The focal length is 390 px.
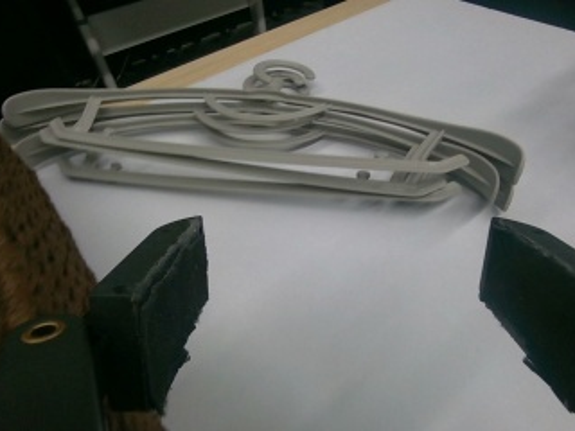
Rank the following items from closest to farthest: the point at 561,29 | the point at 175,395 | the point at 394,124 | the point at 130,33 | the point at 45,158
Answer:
1. the point at 175,395
2. the point at 394,124
3. the point at 45,158
4. the point at 561,29
5. the point at 130,33

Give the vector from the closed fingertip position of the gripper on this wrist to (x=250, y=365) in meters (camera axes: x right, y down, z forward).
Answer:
(-0.038, 0.080, 0.116)

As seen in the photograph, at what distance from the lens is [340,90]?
0.430 meters

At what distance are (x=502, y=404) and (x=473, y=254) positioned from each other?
0.326 feet

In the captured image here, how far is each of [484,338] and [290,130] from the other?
0.242 metres

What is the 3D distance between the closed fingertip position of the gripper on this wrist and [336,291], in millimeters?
149

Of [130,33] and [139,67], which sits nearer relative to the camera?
[130,33]

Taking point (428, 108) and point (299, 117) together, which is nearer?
point (299, 117)

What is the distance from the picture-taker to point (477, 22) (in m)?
0.513

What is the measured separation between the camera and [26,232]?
183 millimetres

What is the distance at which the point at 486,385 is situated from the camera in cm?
20.4

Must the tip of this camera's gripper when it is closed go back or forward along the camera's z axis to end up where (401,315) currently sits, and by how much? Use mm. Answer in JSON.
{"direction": "forward", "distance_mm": 126}

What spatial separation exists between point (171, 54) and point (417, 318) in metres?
1.965

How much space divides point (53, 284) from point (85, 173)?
0.670ft

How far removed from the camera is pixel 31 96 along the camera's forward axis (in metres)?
0.355

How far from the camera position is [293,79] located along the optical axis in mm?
428

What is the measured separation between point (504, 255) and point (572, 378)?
0.028 m

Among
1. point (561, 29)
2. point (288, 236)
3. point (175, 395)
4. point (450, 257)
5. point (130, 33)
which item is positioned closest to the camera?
point (175, 395)

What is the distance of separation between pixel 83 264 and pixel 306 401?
0.556 feet

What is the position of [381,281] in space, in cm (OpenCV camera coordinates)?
(6.3, 4.4, 25.7)

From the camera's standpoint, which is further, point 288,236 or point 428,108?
point 428,108

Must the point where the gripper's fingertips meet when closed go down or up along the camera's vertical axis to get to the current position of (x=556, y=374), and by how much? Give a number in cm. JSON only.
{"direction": "down", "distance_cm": 2.4}

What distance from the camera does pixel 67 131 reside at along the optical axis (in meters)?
0.338

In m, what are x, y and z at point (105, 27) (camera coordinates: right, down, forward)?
(-0.674, -0.697, 1.481)

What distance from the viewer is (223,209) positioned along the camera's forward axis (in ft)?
1.046

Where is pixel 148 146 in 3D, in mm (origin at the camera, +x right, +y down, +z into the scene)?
(-109, -54, 314)

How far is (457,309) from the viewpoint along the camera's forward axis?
0.236 meters
